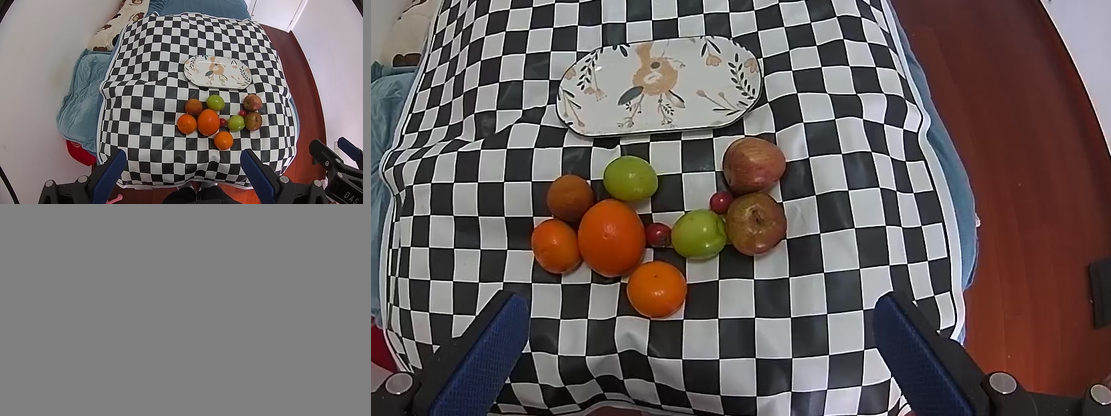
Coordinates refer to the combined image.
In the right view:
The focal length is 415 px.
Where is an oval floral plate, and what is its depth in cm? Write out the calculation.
Pixel: (661, 86)
Endpoints: (557, 94), (763, 78)
Size in the image = √((763 - 557)² + (94 - 78)²) = 207 px
Physical size ≈ 28.4 cm
Depth = focal length · physical size / size in the image = 415 · 28.4 / 207 = 56.9 cm
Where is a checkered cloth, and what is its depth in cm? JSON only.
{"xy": [805, 56], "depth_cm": 53.4}
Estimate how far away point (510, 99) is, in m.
0.55
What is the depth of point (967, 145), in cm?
126.0
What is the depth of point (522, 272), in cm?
47.0
